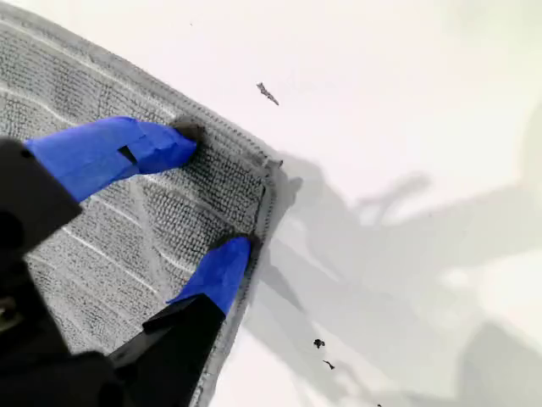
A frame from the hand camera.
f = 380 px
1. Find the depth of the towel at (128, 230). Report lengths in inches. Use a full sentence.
The distance between the lens and the towel at (128, 230) is 6.1 in.
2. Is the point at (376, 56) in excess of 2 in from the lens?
Yes.
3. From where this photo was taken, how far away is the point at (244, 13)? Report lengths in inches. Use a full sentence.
From where the picture was taken, the point at (244, 13) is about 4.7 in away.
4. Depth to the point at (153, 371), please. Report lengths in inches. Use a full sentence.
The distance from the camera to the point at (153, 371) is 3.1 in.
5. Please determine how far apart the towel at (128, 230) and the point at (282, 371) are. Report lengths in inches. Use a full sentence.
The distance from the towel at (128, 230) to the point at (282, 371) is 3.3 in.
